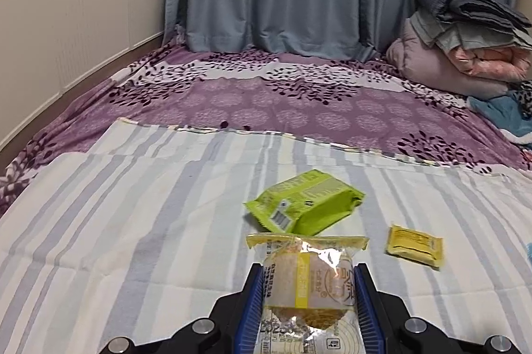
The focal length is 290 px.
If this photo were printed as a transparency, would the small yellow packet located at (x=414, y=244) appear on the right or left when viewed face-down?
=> Left.
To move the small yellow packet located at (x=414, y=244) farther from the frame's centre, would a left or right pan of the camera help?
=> Left.
